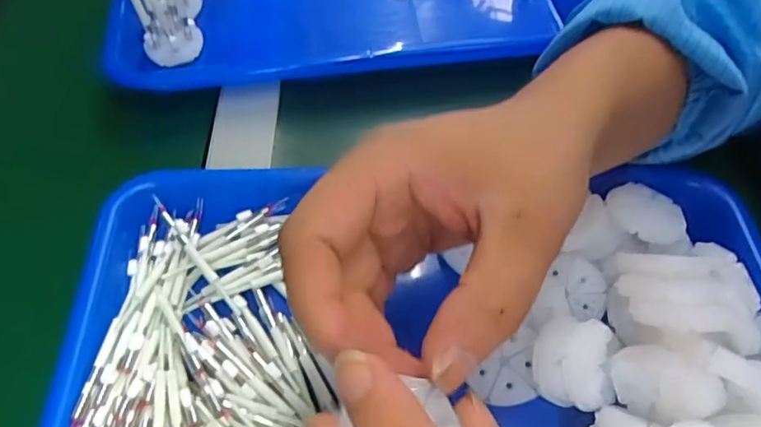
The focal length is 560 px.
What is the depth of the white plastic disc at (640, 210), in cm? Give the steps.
Edge pixels: (607, 194), (687, 235)
True size ≈ 4.5 cm
Size in the image = sqrt((687 - 607)^2 + (235 - 194)^2) = 90 px
Distance from the camera = focal length * true size / size in the image = 560 * 4.5 / 90 = 28.0 cm
